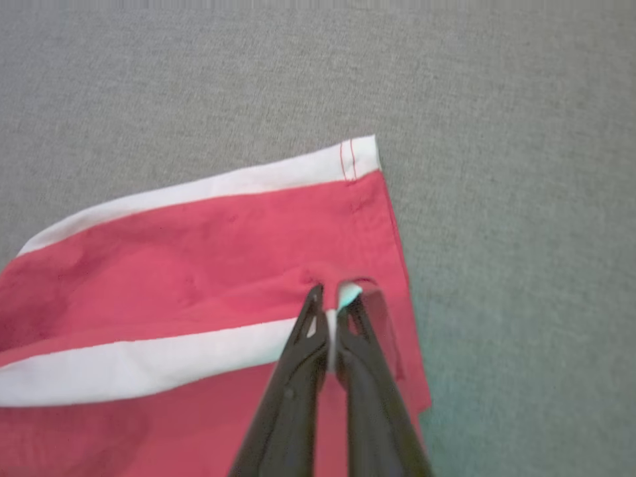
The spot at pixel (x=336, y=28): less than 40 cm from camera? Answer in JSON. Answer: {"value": true}
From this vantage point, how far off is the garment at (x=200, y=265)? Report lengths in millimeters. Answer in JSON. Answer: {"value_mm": 173}
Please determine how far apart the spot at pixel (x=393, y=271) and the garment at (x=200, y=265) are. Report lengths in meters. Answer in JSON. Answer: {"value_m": 0.099}
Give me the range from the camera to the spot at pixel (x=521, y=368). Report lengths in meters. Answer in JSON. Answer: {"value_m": 0.157}
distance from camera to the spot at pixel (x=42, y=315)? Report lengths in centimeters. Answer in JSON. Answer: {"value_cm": 18.6}
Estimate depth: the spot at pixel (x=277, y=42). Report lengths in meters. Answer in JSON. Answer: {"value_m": 0.212}
